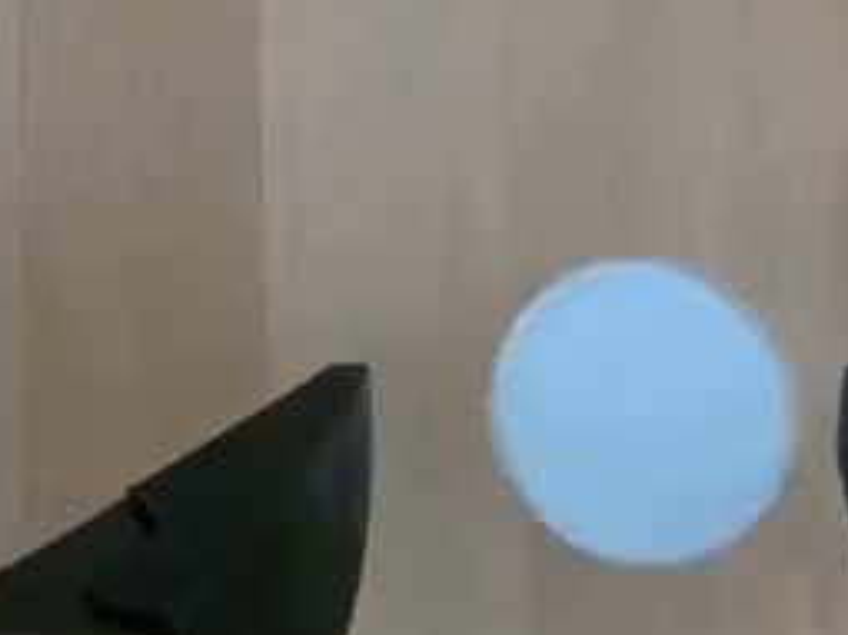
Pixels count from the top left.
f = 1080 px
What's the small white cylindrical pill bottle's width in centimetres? 3.7
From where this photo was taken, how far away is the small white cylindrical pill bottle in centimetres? 12.8
